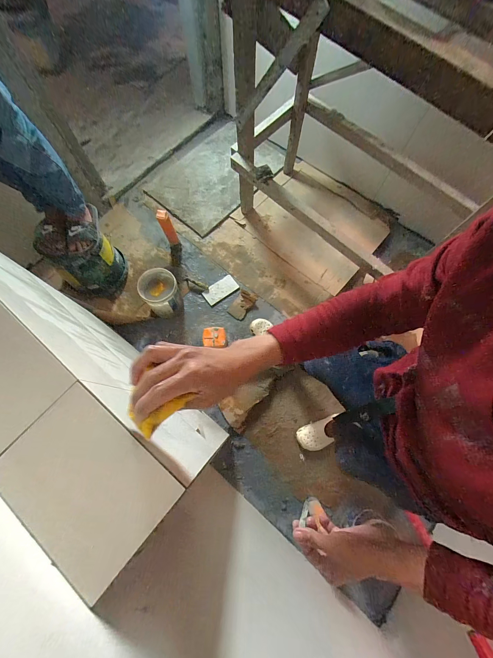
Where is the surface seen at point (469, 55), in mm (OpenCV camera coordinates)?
(442, -542, 523)

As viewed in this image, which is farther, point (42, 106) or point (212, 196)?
point (212, 196)

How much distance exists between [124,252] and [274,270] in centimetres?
88.7

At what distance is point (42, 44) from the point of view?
4.401 feet

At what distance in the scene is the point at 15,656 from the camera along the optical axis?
0.211 meters

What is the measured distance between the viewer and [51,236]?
3.633ft

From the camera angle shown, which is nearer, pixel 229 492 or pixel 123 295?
pixel 229 492

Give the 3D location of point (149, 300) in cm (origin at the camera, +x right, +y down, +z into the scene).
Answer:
(-45.2, -13.1, 123.2)

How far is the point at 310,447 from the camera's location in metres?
1.212

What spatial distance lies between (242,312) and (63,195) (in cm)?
88.8

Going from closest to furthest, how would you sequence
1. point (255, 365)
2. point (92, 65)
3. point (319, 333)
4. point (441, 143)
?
1. point (255, 365)
2. point (319, 333)
3. point (441, 143)
4. point (92, 65)

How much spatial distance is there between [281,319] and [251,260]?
401mm

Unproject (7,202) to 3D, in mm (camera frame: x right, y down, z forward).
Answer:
(-905, -481, 1001)

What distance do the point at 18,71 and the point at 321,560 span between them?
169.1cm

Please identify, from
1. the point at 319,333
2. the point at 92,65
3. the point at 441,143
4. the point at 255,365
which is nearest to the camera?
the point at 255,365

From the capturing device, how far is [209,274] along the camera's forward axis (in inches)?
59.29

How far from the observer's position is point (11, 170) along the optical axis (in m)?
0.861

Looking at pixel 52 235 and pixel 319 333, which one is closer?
pixel 319 333

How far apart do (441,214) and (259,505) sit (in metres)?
1.627

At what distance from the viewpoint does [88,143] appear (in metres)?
1.678

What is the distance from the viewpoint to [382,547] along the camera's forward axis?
359 millimetres

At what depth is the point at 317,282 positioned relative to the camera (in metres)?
1.501

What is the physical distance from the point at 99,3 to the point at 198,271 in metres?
1.294
